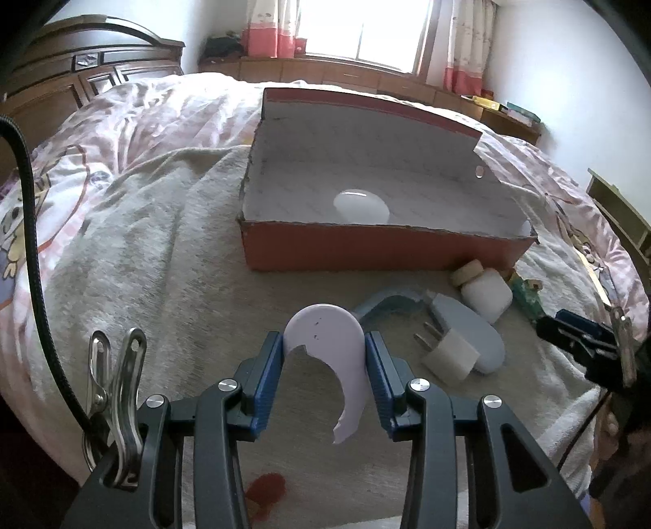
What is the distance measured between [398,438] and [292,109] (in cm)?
27.6

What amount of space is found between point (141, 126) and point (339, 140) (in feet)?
1.46

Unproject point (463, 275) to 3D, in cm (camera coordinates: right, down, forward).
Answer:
(11.0, 0.1, 17.9)

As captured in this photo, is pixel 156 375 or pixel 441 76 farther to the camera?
pixel 441 76

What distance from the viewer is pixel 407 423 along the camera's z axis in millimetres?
62

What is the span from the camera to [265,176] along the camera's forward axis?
246 mm

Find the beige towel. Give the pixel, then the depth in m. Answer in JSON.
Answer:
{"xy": [163, 265], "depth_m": 0.160}

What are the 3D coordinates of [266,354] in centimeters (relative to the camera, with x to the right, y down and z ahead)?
(-2.4, 3.2, 9.4)

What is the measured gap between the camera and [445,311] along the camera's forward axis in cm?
16.5

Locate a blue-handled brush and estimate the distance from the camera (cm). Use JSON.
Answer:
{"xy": [387, 303], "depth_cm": 16.0}

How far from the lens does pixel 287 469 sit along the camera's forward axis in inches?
4.06

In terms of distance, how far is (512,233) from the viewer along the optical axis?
22.6 cm

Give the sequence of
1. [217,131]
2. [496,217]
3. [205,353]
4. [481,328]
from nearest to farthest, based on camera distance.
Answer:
[205,353] → [481,328] → [496,217] → [217,131]

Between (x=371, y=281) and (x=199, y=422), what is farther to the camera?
(x=371, y=281)

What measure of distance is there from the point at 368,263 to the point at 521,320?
0.17m

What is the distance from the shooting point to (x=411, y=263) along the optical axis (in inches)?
7.30

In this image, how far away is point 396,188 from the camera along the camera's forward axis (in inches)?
10.52

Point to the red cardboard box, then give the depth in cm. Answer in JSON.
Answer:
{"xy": [366, 248], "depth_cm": 16.6}

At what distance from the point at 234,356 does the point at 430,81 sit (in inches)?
124.10

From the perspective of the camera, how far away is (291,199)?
22.5 centimetres
